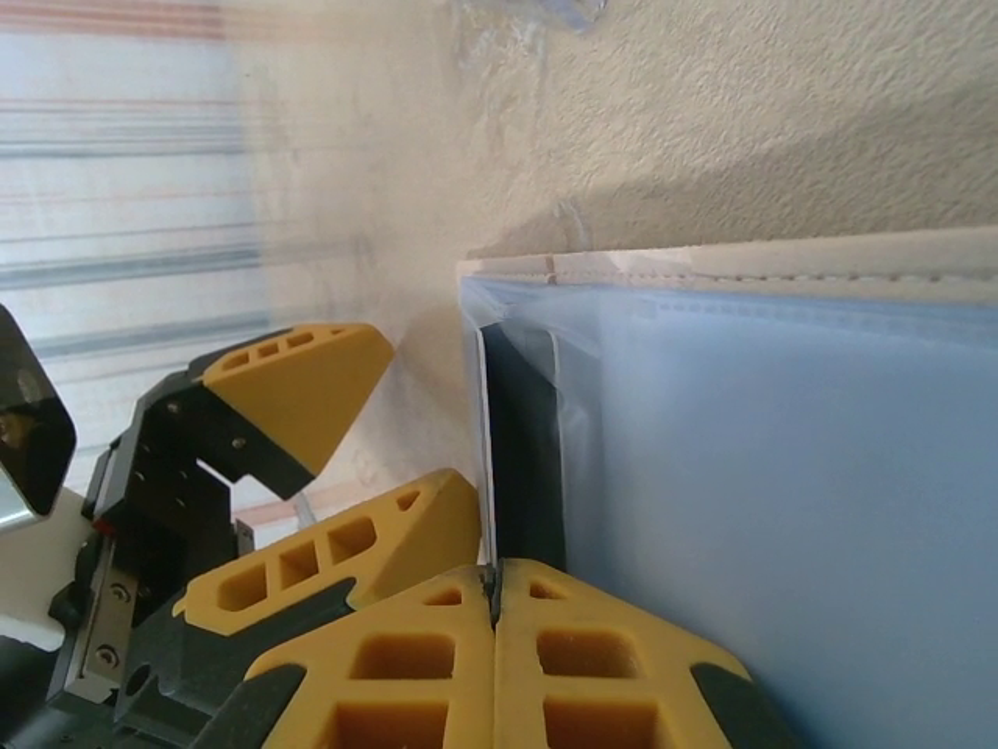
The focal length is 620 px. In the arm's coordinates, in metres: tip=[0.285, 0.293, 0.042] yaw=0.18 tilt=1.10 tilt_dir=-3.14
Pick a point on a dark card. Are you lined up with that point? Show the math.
Dark card: at (521, 453)
Going straight down, the gripper lands at: (633, 548)
Error right in the image: about -0.039 m
Error up in the image: about 0.001 m
Image right, in the arm's axes = (cos(yaw), sin(yaw)) = (cos(0.18), sin(0.18)) = (0.984, 0.179)
Image up, in the arm's axes = (-sin(yaw), cos(yaw)) = (-0.179, 0.984)
Move = error right * image right + error up * image up = -0.039 * (0.984, 0.179) + 0.001 * (-0.179, 0.984) = (-0.039, -0.006) m
Target = tip + move = (0.285, 0.293) + (-0.039, -0.006) = (0.246, 0.287) m
Distance to move = sqrt((-0.039)^2 + (-0.006)^2) = 0.039 m
Lined up (within 0.02 m)? 0.039 >= 0.02, so no
